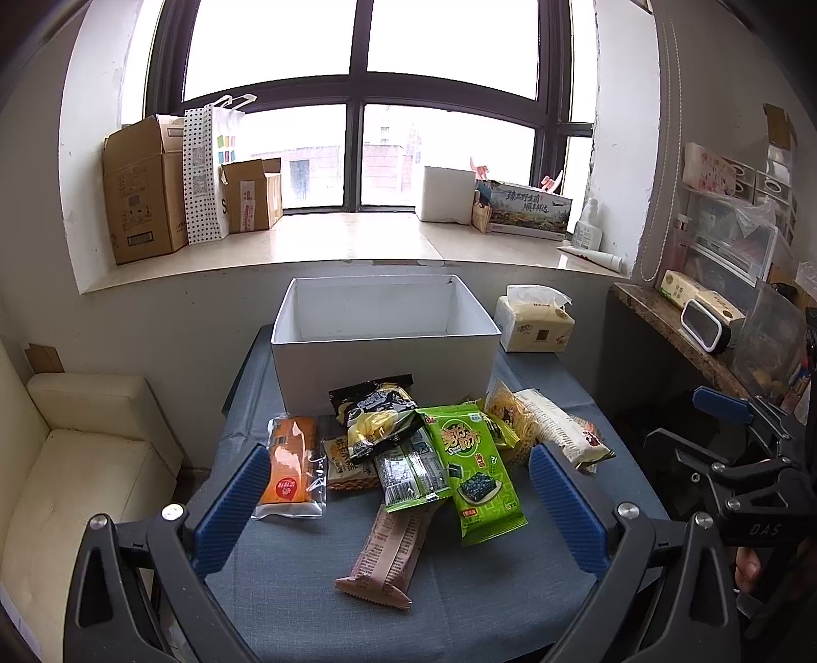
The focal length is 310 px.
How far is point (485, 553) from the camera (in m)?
0.267
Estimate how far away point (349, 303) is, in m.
0.546
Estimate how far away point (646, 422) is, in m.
1.017
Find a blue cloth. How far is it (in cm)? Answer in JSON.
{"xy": [498, 599], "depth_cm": 22.2}
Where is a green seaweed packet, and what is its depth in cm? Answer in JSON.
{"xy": [486, 500], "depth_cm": 26.3}
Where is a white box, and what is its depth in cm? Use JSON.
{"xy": [341, 330], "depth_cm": 57.2}
